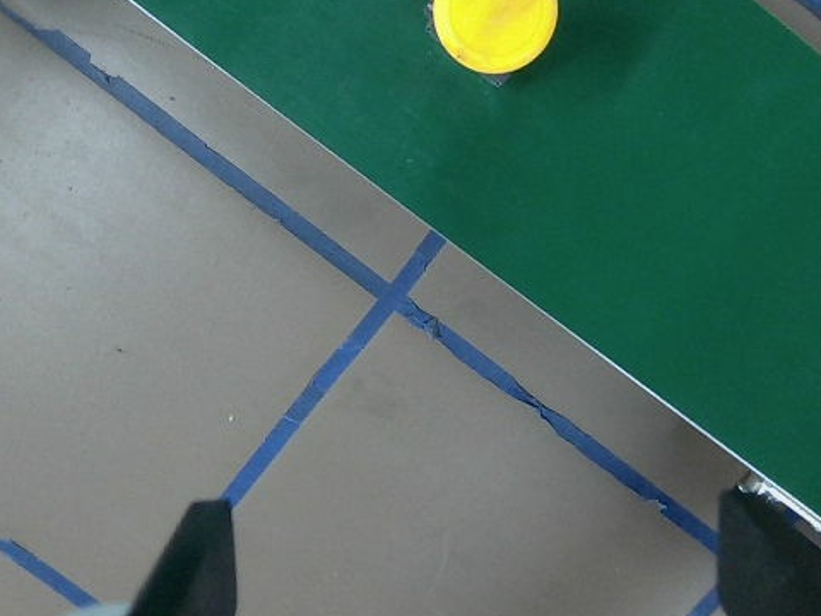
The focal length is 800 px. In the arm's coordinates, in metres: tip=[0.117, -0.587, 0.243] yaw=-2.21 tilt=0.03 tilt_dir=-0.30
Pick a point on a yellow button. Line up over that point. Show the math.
Yellow button: at (495, 9)
Where the gripper would land: (441, 297)
Error right in the picture ≈ 0.018 m
Error up in the picture ≈ 0.123 m
Picture right, in the arm's axes = (cos(yaw), sin(yaw)) = (cos(-2.21), sin(-2.21)) = (-0.597, -0.803)
Picture up, in the arm's axes = (-sin(yaw), cos(yaw)) = (0.803, -0.597)
Move = error right · picture right + error up · picture up = 0.018 · (-0.597, -0.803) + 0.123 · (0.803, -0.597) = (0.088, -0.088) m
Target = tip + move = (0.117, -0.587) + (0.088, -0.088) = (0.205, -0.675) m
Length of the move = √(0.088² + (-0.088)²) = 0.124 m
Lined up to begin with (within 0.02 m)? 0.124 ≥ 0.02, so no
